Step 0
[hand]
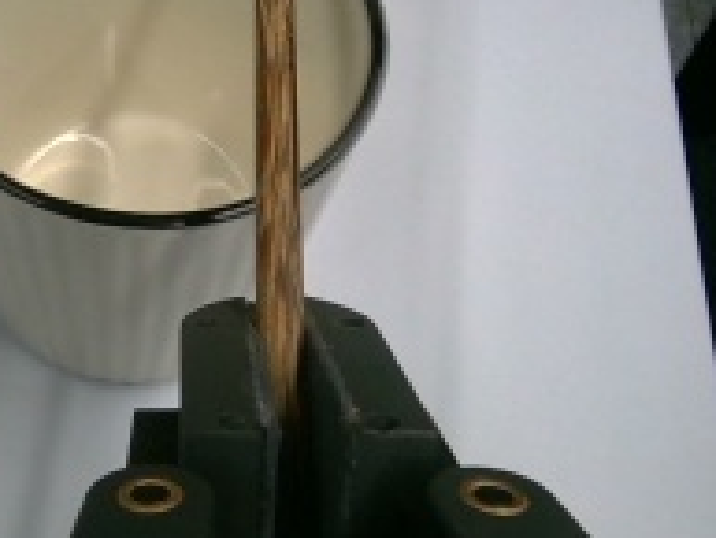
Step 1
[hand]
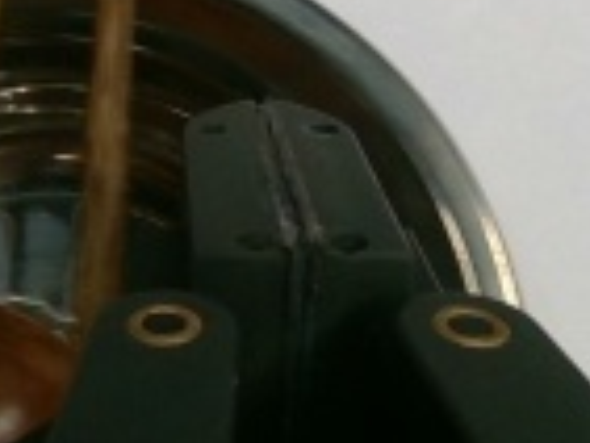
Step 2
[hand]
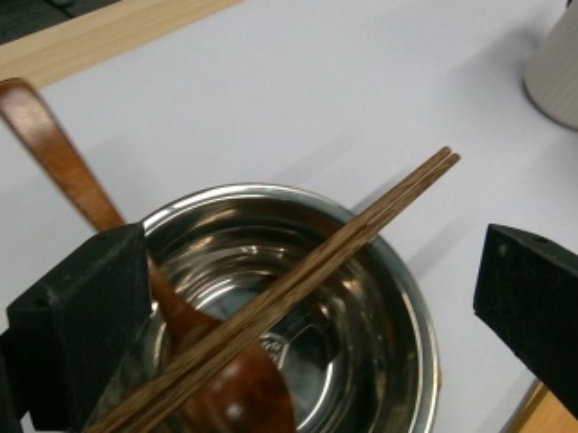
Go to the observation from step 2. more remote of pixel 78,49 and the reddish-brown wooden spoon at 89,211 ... Pixel 78,49
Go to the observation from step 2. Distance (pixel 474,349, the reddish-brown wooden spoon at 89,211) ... 19 centimeters
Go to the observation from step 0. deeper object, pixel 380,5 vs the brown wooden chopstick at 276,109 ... Pixel 380,5
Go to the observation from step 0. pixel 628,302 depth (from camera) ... 26 centimeters
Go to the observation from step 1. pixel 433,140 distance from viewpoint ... 15 centimeters
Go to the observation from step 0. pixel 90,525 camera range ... 6 centimeters
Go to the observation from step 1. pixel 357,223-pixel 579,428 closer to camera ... Pixel 579,428
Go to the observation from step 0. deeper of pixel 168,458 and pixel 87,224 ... Pixel 87,224
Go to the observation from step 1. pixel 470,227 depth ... 14 centimeters
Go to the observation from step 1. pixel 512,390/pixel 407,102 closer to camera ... Pixel 512,390
